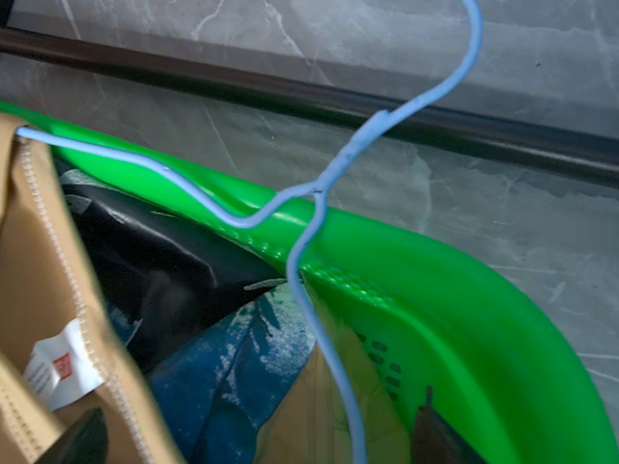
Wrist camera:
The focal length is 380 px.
Estimate the distance between the camera and the green basket at <531, 383>.
Answer:
10.8 centimetres
On which side, left or right, of the fingers is the green basket at <531, 383>?
Answer:
right
